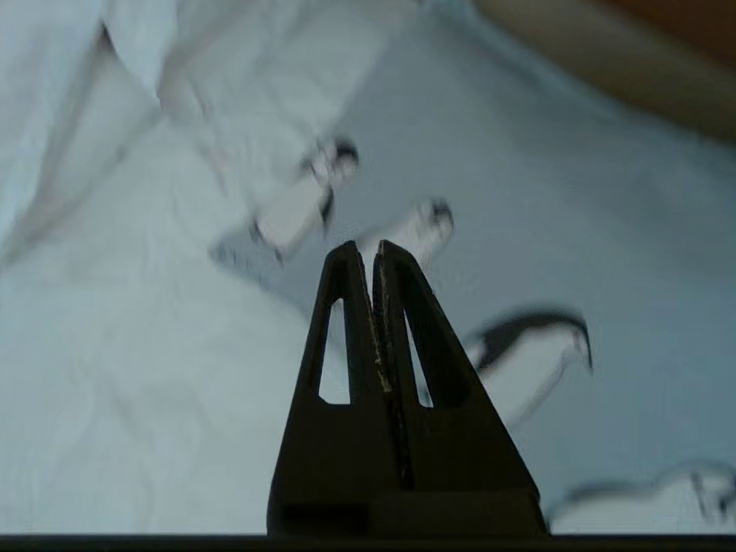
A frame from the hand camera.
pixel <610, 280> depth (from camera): 315 millimeters
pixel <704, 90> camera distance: 402 millimeters
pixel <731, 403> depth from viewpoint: 281 millimeters
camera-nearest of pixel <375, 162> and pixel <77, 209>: pixel <375, 162>
